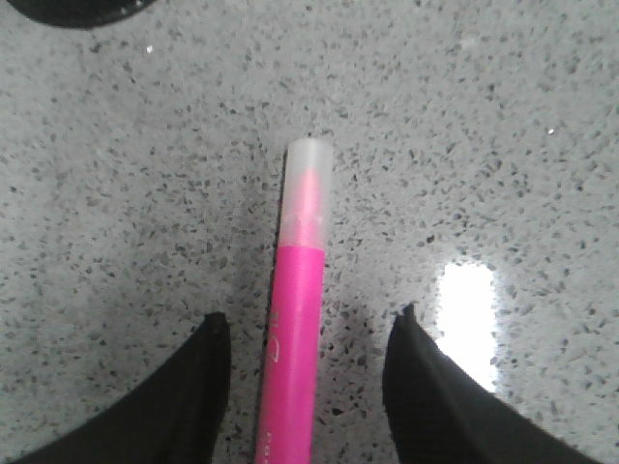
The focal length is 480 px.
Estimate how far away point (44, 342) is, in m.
0.155
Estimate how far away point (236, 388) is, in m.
0.149
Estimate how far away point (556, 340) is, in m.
0.145
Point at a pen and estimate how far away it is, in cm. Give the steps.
Pixel: (295, 338)
Opposite edges: (269, 300), (322, 303)
Span in pixels = √((322 - 269)² + (303 - 300)²) = 53 px
Actual span ≈ 1.6 cm
Distance from the camera = focal length · actual span / span in pixels = 480 · 1.6 / 53 = 14.5 cm
